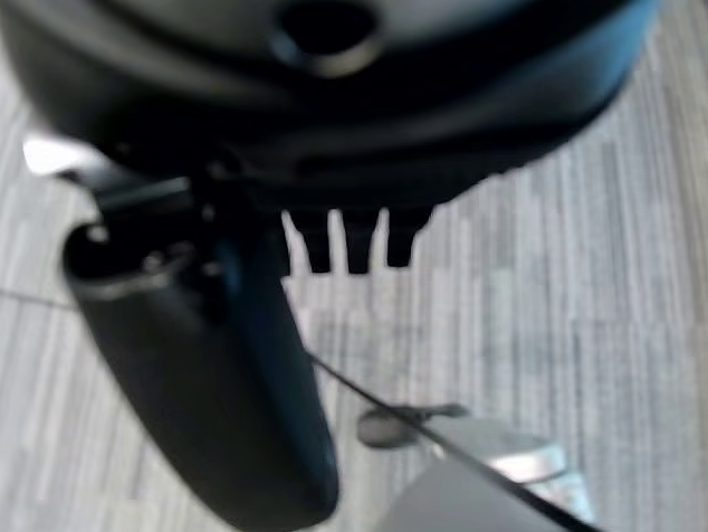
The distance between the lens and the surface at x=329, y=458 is 8.3 centimetres.
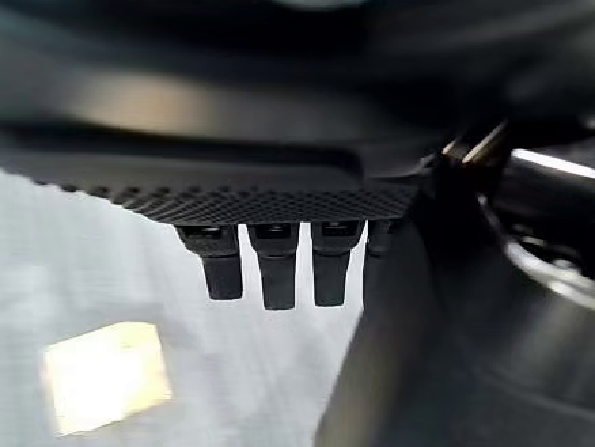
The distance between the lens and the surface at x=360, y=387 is 8.9 centimetres.
